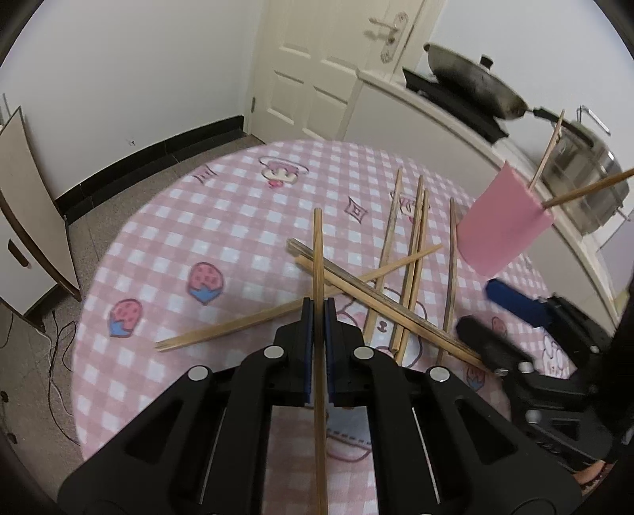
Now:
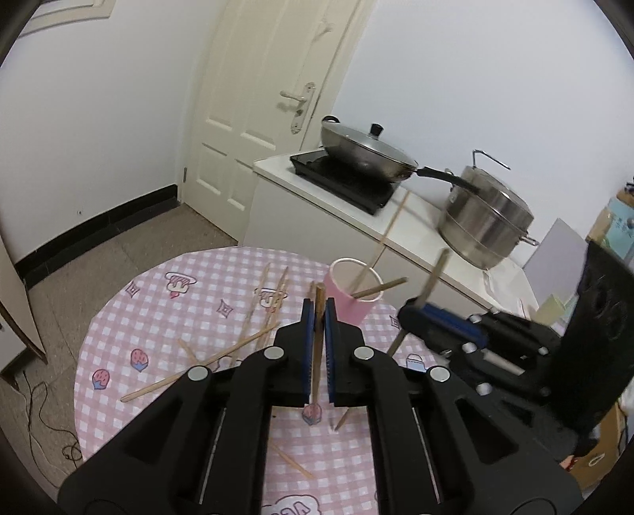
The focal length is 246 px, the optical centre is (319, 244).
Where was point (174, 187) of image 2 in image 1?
[240, 118]
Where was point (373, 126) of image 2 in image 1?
[483, 58]
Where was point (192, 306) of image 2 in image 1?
[305, 201]
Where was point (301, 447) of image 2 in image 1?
hidden
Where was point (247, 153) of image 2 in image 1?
[329, 80]
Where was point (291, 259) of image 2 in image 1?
[421, 169]
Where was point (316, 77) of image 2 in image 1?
[409, 8]
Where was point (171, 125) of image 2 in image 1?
[238, 54]
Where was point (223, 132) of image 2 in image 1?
[299, 59]
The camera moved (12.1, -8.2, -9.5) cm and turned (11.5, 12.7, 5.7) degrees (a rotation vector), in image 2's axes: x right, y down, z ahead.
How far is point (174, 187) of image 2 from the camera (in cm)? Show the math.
In image 1: (240, 118)
Lens distortion: too large to triangulate
Depth: about 155.3 cm
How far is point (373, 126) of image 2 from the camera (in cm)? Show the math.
In image 1: (483, 58)
Lens distortion: too large to triangulate
Depth: about 66.9 cm
